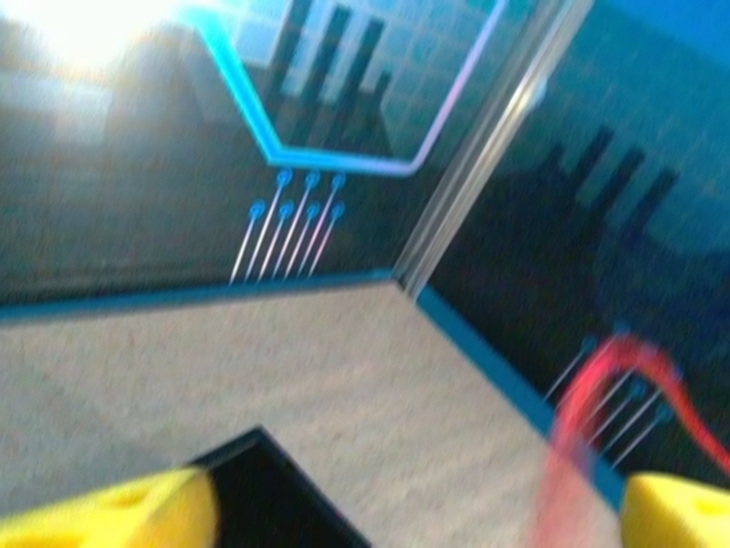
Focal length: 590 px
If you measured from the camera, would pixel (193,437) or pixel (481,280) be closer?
Pixel (193,437).

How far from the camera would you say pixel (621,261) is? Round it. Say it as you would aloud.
Sixty-four centimetres.

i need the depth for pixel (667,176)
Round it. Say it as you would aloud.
Sixty centimetres.

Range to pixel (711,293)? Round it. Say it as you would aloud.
Fifty-eight centimetres.

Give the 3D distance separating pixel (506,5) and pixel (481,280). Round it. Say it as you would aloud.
Thirty-three centimetres.

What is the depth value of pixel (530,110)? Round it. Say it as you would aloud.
Seventy-one centimetres.

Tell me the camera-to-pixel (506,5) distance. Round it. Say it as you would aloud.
Sixty-three centimetres.

